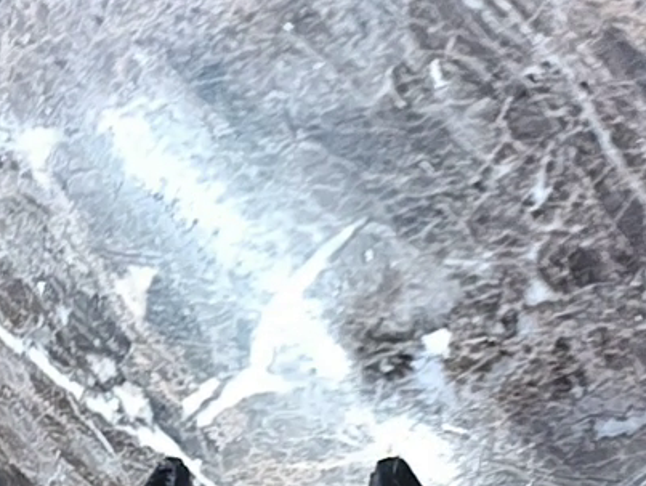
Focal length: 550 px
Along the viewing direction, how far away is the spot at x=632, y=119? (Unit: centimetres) 10.0 cm.
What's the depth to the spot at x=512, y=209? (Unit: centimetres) 11.0 cm.
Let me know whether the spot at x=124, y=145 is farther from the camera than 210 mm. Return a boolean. False
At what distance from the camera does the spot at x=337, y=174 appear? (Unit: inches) 4.7 in.
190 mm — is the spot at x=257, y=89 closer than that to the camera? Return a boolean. True
